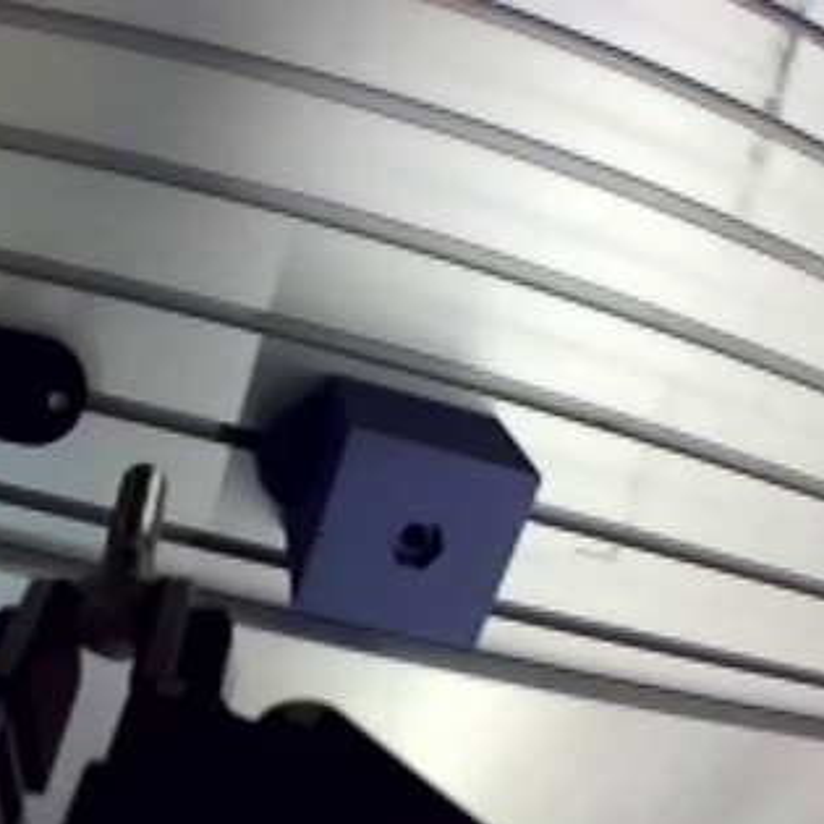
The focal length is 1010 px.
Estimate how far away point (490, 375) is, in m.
0.423
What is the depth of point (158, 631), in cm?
15.2
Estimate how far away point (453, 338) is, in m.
0.408
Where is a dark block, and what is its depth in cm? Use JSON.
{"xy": [398, 472], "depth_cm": 35.5}
